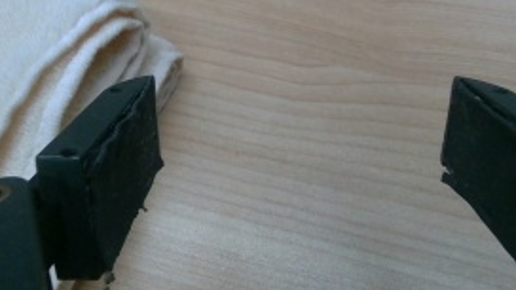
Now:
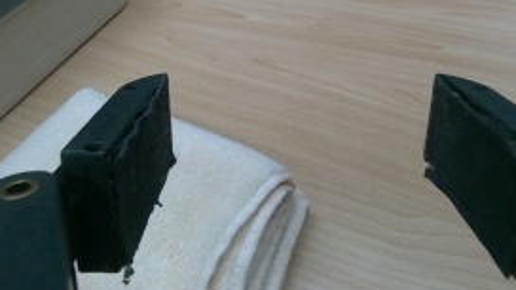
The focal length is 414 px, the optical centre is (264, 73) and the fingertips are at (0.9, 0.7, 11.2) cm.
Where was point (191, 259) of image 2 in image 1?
out of view
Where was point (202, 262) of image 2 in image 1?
out of view
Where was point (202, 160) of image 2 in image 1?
out of view
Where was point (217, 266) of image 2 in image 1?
[11, 122]
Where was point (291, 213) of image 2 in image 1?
[147, 62]
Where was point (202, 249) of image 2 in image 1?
out of view
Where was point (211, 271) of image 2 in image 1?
[2, 128]
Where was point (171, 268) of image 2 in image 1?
out of view
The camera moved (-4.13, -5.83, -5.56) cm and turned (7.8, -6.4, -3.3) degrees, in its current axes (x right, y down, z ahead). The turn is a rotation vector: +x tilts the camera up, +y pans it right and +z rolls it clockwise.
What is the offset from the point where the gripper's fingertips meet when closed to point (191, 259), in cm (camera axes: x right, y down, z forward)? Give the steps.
In image 1: out of view, so can't triangulate
Depth by eye: about 18.9 cm
Right of the camera = (x - centre x) * depth / focal length = (191 - 264) * 18.9 / 414 = -3.3 cm
Down from the camera = (y - centre y) * depth / focal length = (259 - 73) * 18.9 / 414 = 8.5 cm
From the fingertips = (right, down, depth) - fingertips = (-3.3, 8.5, 18.9) - (0.9, 0.7, 11.2) = (-4.2, 7.8, 7.7) cm
Would closing now pinch that exact spot? no
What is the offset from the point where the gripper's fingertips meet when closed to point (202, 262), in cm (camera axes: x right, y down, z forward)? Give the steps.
In image 1: out of view, so can't triangulate
Depth by eye: about 18.6 cm
Right of the camera = (x - centre x) * depth / focal length = (202 - 264) * 18.6 / 414 = -2.8 cm
Down from the camera = (y - centre y) * depth / focal length = (262 - 73) * 18.6 / 414 = 8.5 cm
From the fingertips = (right, down, depth) - fingertips = (-2.8, 8.5, 18.6) - (0.9, 0.7, 11.2) = (-3.7, 7.8, 7.4) cm
Would closing now pinch that exact spot? no
